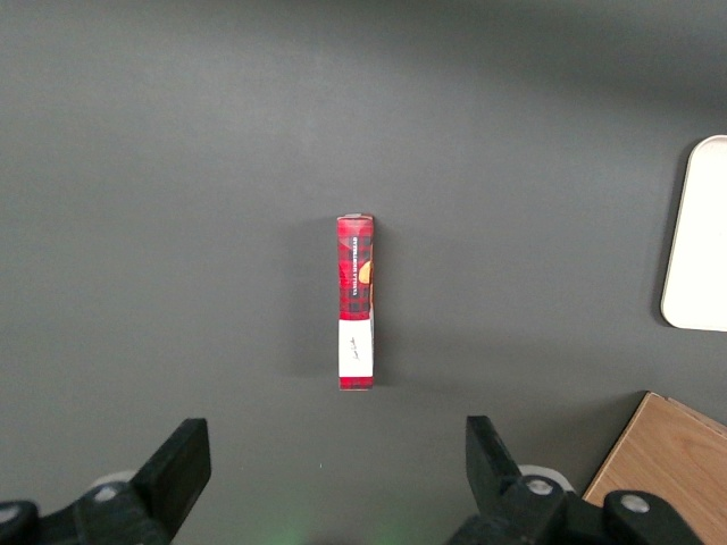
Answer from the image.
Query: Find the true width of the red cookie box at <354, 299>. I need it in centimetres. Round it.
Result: 4 centimetres.
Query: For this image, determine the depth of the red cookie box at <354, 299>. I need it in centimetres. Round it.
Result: 52 centimetres.
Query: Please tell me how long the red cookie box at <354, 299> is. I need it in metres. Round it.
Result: 0.21 metres.
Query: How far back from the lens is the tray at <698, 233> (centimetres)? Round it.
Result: 61 centimetres.
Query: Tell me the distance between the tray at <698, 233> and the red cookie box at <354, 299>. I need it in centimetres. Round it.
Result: 49 centimetres.
